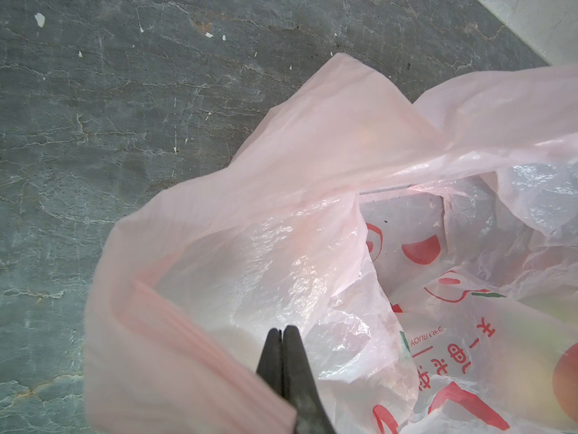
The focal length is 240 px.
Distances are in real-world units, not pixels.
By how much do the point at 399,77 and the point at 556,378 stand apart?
31.2 centimetres

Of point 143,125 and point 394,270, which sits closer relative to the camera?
point 143,125

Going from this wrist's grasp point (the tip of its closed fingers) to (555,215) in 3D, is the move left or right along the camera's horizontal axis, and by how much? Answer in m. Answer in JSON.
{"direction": "right", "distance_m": 0.225}

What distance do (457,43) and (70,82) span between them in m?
0.488

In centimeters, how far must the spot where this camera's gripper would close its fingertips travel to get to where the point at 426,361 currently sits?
18.1

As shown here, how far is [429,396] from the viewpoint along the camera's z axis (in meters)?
0.201

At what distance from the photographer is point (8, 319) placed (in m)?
0.175

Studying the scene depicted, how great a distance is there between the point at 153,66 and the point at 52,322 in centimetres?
21.3

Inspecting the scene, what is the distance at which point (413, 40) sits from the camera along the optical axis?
1.078 ft

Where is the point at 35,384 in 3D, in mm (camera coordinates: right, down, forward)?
(-188, 116, 180)

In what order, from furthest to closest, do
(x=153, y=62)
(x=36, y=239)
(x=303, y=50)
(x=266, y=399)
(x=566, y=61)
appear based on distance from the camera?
(x=566, y=61)
(x=303, y=50)
(x=153, y=62)
(x=36, y=239)
(x=266, y=399)

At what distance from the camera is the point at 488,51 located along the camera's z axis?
389 mm

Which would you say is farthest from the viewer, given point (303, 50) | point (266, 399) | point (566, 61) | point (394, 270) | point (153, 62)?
point (566, 61)

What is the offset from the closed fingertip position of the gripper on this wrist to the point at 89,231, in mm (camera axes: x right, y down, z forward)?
(-159, -36, 97)

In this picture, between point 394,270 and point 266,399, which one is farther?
point 394,270

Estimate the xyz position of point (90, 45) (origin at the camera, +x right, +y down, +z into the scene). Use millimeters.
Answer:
(-168, -135, 195)

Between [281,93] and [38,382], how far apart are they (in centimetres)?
30.8

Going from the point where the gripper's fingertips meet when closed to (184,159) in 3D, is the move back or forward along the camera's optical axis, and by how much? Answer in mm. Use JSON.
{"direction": "forward", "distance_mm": 124}

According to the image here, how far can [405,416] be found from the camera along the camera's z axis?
0.189 meters

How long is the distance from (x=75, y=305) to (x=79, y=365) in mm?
44

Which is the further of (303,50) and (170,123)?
(303,50)

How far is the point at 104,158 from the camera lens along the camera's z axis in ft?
0.648

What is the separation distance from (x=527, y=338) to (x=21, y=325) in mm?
379

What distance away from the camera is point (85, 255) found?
0.192 meters

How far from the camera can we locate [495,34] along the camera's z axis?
396mm

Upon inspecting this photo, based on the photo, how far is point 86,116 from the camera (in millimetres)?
193

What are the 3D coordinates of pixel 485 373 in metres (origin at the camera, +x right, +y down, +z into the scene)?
(0.152, 0.113, 0.196)
